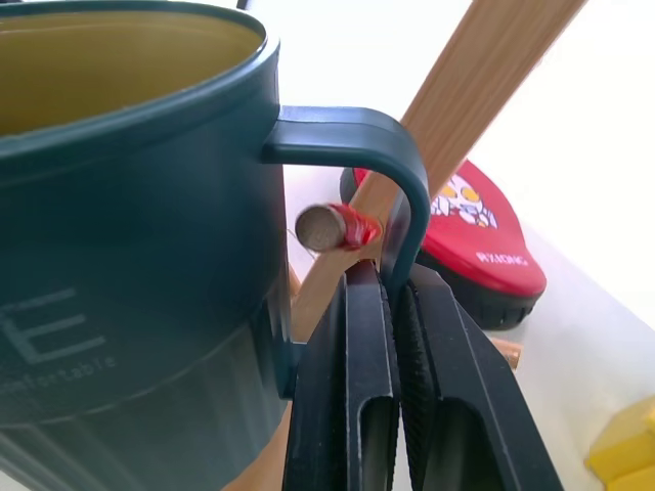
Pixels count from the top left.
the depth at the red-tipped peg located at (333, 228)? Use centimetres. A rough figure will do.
Its depth is about 10 cm.
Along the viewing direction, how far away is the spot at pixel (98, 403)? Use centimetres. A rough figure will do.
Depth: 7 cm.
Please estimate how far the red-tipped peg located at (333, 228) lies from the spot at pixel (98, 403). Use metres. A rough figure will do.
Estimated: 0.06 m.
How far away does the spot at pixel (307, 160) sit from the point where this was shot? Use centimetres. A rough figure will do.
It's roughly 7 cm from the lens.
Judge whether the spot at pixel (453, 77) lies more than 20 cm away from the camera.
nope
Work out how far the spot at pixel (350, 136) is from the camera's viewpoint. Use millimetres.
Depth: 70 mm.
